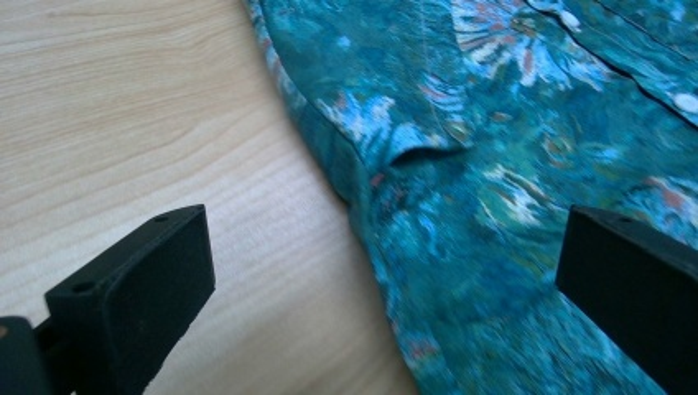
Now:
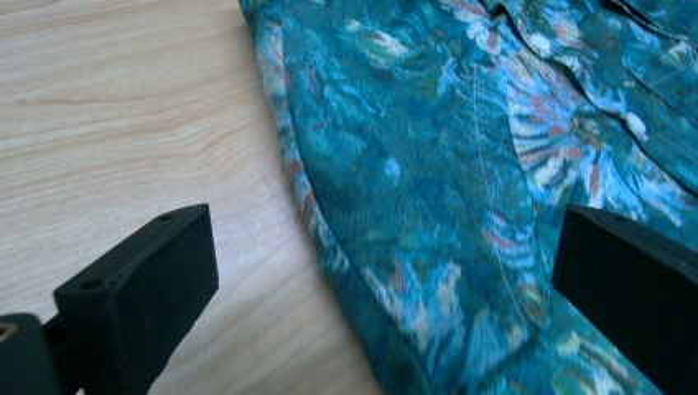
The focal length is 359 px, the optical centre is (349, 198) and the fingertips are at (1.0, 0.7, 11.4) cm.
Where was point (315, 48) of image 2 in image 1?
out of view
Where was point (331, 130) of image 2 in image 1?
[294, 16]
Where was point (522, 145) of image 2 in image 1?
[464, 37]
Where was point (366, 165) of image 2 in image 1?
[322, 39]
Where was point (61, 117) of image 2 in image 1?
[82, 24]
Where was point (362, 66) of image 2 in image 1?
out of view
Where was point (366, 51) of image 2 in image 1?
out of view
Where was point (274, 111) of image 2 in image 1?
[248, 7]
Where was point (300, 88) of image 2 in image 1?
out of view
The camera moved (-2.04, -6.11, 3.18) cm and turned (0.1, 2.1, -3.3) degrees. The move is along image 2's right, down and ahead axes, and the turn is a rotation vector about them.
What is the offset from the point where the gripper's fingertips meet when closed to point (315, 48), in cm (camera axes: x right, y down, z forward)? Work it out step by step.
In image 1: out of view, so can't triangulate
Depth by eye ~ 14.8 cm
Right of the camera = (x - centre x) * depth / focal length = (315 - 349) * 14.8 / 359 = -1.4 cm
Down from the camera = (y - centre y) * depth / focal length = (48 - 198) * 14.8 / 359 = -6.2 cm
From the fingertips = (right, down, depth) - fingertips = (-1.4, -6.2, 14.8) - (1.0, 0.7, 11.4) = (-2.4, -6.9, 3.4) cm
Between the fingers? no
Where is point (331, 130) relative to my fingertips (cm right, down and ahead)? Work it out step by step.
In image 1: (294, 16)
Lens distortion: small
With the camera's turn undone = (294, 16) rotated by (-0.1, -2.1, 3.3) degrees = (291, 12)
Parallax in y = 12 - 130 = -118 px
Pixels from centre = 12 - 198 = -186 px
Depth = (focal length * move down - pixels from centre * move ahead) / parallax = (359 * (-6.11) - (-186) * 3.18) / (-118) = (-2193.49 - (-591.48)) / (-118) = -1602.01 / (-118) = 13.6 cm
Right of the camera = (x - centre x) * depth / focal length = (331 - 349) * 13.6 / 359 = -0.7 cm
Down from the camera = (y - centre y) * depth / focal length = (130 - 198) * 13.6 / 359 = -2.6 cm
From the fingertips = (right, down, depth) - fingertips = (-0.7, -2.6, 13.6) - (1.0, 0.7, 11.4) = (-1.7, -3.3, 2.2) cm
Between the fingers? no
